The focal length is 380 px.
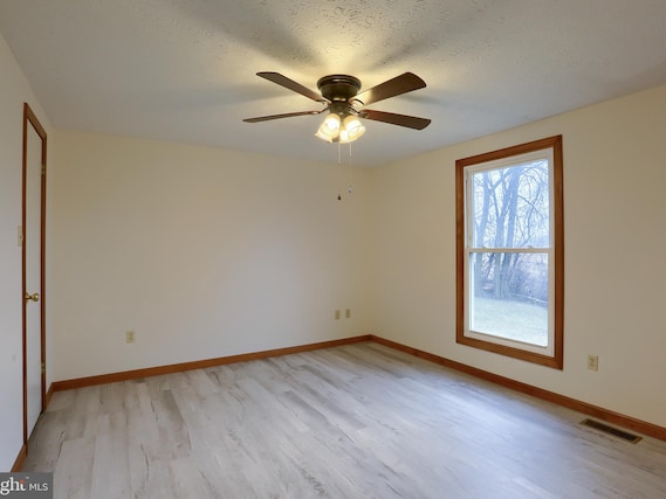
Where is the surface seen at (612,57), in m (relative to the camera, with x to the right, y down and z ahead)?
(1.58, -1.08, 2.10)

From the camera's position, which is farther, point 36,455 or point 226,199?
point 226,199

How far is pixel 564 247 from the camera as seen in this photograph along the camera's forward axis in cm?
303

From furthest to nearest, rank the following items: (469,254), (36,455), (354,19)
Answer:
1. (469,254)
2. (36,455)
3. (354,19)

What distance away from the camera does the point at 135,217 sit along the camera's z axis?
150 inches

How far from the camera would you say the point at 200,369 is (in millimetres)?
4035

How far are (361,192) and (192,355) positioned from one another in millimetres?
2861

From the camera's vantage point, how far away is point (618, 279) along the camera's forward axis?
2715mm

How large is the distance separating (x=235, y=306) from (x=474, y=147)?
9.95ft

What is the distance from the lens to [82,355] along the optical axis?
3591 millimetres

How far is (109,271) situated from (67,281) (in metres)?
0.33

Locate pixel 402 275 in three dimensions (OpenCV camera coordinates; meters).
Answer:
(0.86, 0.32, 4.71)

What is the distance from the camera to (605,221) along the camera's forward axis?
2.78 meters

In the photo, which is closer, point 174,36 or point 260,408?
point 174,36

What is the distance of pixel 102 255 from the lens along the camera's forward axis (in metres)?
3.67

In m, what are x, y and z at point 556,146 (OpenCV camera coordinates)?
(1.83, -0.84, 3.06)

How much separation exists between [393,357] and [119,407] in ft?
9.07

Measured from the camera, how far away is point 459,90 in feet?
8.44

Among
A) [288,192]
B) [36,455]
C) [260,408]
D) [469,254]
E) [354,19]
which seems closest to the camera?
[354,19]

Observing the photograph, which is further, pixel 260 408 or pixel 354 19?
pixel 260 408

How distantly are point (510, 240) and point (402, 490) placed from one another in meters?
2.38

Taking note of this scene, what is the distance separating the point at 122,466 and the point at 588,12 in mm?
3413

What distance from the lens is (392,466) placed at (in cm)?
225
